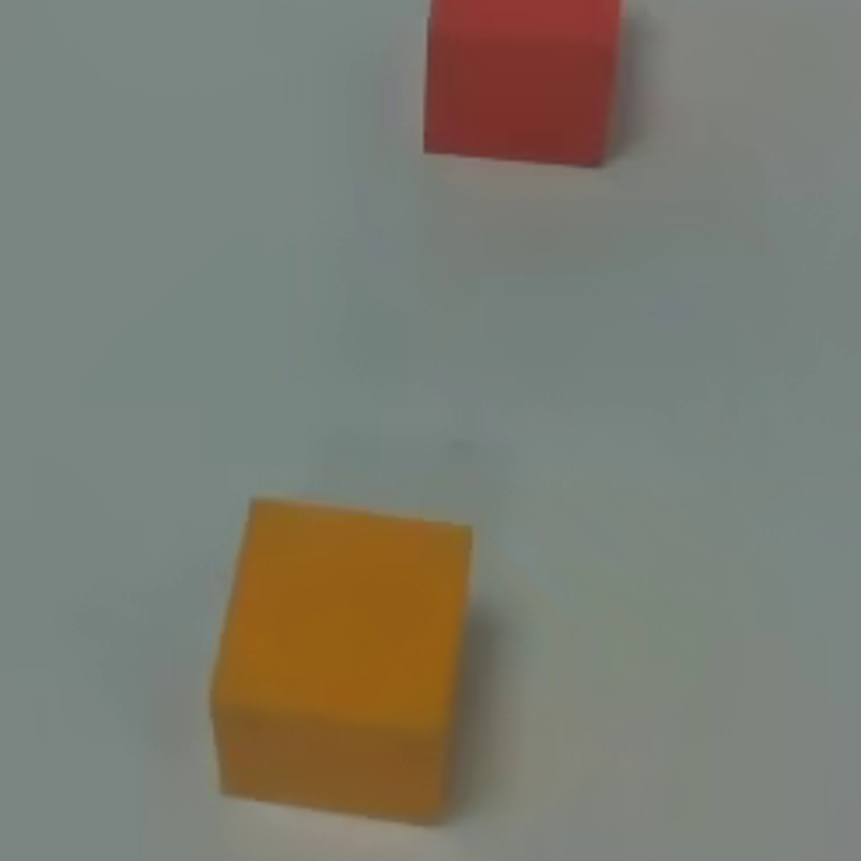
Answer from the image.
For my lab report, what is the width of the orange cube @ (344, 656), in centimeters? Leave out the unit. 4.0
Which has more distance from the camera: the red cube @ (526, 36) or the orange cube @ (344, 656)? red cube
